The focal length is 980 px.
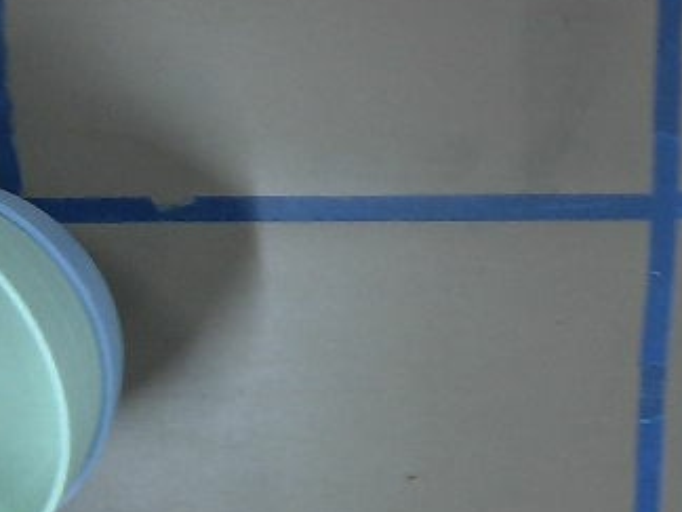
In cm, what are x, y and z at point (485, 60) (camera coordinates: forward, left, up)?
(34.2, -5.1, 6.9)

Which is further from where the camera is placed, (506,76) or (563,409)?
(563,409)

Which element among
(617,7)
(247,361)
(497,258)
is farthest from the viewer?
(247,361)

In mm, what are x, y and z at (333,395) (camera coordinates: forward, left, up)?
(382, 3, -54)

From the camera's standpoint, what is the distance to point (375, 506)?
392mm

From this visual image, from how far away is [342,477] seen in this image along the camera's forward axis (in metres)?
0.391

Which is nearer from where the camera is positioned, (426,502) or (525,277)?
(525,277)

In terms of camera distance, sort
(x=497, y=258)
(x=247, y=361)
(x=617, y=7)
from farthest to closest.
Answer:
(x=247, y=361), (x=497, y=258), (x=617, y=7)

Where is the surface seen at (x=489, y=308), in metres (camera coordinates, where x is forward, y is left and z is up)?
(0.365, -0.056, -0.020)

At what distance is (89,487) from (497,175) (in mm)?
208

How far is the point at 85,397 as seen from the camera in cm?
32.1

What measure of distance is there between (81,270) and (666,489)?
0.233 m

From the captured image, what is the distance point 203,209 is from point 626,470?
19.1cm

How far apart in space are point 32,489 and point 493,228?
0.625ft

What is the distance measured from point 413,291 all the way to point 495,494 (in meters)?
0.089

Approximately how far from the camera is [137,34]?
14.06 inches

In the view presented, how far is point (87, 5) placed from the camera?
0.357 m

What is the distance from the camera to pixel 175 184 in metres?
0.369

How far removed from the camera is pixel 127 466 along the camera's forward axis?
1.319 feet

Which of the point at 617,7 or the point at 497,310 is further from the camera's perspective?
the point at 497,310

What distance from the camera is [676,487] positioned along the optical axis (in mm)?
373

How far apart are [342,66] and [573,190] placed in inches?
3.73

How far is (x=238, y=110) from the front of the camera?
0.359 meters
